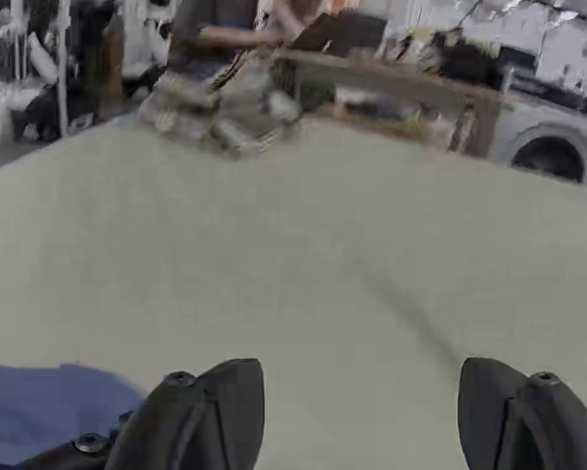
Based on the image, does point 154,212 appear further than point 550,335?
Yes

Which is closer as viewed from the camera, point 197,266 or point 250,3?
point 197,266

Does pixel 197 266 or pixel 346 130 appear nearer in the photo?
pixel 197 266

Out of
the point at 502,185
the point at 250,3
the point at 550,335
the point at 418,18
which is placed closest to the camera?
the point at 550,335

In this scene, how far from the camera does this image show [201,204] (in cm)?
50.3

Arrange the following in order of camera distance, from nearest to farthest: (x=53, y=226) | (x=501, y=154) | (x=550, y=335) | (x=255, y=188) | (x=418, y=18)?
(x=550, y=335), (x=53, y=226), (x=255, y=188), (x=501, y=154), (x=418, y=18)

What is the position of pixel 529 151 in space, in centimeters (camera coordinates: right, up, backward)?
(93.2, 32.8, -115.8)

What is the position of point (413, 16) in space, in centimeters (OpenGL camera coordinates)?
(203.2, 394.5, -525.4)

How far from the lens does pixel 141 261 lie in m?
0.384

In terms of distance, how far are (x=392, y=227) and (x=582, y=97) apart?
3.825ft

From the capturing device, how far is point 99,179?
53.8cm

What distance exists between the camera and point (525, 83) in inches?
40.73

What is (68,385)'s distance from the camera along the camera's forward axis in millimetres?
237

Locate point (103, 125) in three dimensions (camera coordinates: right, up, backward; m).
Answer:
(-0.475, 0.253, -0.768)

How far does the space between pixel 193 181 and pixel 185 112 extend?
0.280 metres

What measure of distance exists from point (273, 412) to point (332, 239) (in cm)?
25.3

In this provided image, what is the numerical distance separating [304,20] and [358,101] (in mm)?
568

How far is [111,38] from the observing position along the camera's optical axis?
3.534 meters

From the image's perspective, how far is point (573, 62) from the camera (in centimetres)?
518.6

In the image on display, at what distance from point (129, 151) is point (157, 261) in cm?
36.0

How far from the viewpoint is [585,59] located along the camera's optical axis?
198.12 inches

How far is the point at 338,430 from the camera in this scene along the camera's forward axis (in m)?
0.238

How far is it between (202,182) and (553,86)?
1285mm
